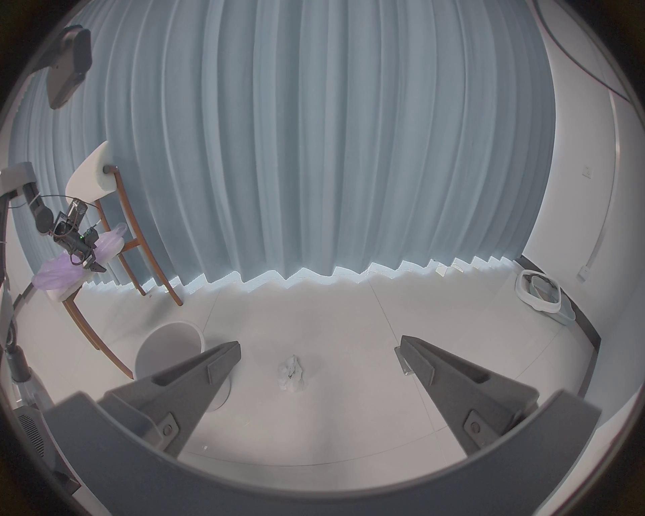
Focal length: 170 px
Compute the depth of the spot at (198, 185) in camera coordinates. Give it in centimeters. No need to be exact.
about 59 centimeters
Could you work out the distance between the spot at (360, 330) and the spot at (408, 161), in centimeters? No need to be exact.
about 69 centimeters
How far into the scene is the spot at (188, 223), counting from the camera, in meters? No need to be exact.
about 0.62 meters
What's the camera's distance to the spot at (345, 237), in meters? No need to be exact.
about 0.78 meters
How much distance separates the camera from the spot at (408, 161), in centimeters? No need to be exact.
about 59 centimeters
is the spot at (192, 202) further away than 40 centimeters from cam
yes
